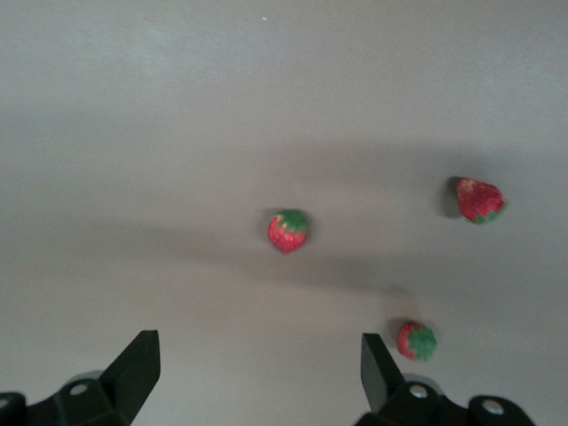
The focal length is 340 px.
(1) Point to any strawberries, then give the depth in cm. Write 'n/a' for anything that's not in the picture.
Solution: column 288, row 231, 26.2 cm
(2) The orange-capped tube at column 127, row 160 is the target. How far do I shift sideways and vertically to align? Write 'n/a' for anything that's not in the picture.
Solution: n/a
